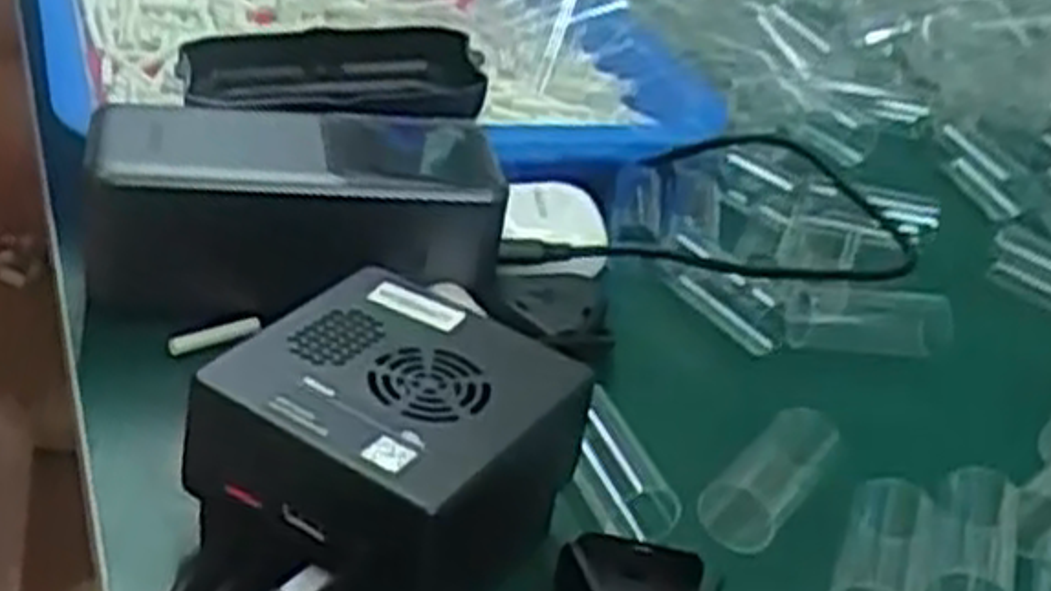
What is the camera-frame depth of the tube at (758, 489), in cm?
36.4
